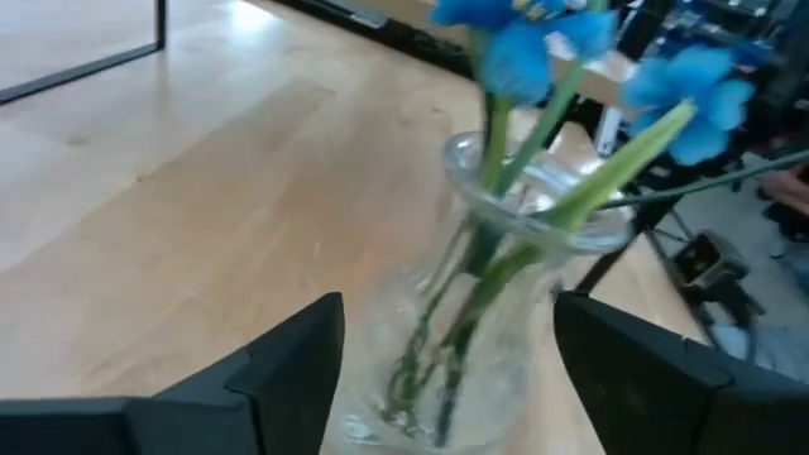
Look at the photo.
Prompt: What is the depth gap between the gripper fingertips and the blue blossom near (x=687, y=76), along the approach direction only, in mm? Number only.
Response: 35

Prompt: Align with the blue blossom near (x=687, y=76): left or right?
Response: right

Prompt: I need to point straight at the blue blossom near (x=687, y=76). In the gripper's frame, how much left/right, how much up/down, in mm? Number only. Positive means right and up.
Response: 74, 58

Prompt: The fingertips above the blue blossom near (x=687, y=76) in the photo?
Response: no

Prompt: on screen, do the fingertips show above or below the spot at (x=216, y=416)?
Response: above

